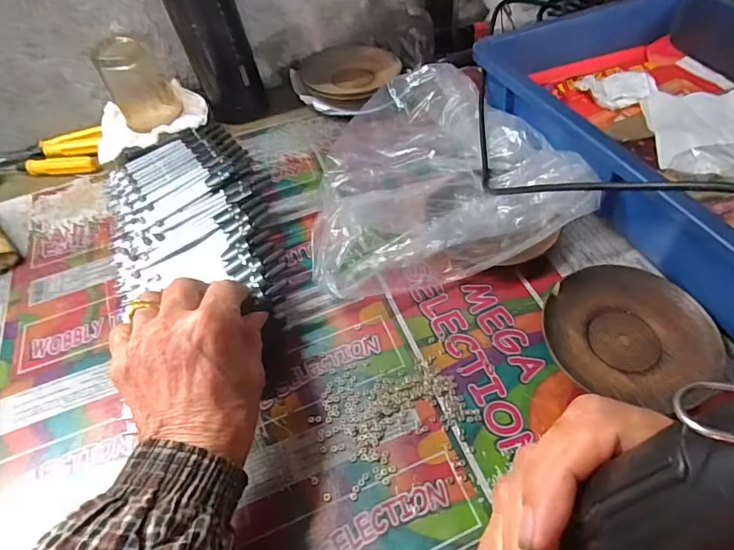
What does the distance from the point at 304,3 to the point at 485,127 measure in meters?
0.272

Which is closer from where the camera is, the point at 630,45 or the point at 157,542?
the point at 157,542

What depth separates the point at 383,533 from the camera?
0.268 meters

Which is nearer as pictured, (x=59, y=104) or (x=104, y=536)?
(x=104, y=536)

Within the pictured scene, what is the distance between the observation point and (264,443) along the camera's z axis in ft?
1.023

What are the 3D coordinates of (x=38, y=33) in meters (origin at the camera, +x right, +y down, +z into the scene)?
(-0.318, -0.236, 0.482)

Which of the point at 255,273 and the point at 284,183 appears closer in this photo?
the point at 255,273

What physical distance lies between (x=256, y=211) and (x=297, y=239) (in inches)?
1.89

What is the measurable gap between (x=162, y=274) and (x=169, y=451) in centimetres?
18.5

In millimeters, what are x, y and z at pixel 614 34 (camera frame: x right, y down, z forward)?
(287, -280, 513)

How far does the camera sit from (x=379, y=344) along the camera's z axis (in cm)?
34.7

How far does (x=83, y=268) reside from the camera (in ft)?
1.427

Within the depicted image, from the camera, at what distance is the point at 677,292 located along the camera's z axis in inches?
12.73

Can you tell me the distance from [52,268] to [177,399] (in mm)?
276

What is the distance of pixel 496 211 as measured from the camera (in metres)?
0.373

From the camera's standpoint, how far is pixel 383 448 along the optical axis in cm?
29.7

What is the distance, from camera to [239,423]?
0.247 m

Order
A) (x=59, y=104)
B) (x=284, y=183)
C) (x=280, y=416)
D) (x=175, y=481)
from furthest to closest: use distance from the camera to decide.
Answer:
(x=59, y=104) → (x=284, y=183) → (x=280, y=416) → (x=175, y=481)

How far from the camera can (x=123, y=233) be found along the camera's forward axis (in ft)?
1.436

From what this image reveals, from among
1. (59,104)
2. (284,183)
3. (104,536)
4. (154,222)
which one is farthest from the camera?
(59,104)

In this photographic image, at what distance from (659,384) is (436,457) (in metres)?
0.155

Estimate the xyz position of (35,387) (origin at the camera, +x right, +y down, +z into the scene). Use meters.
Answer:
(-0.242, 0.083, 0.365)

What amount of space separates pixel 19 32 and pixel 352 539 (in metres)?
0.546
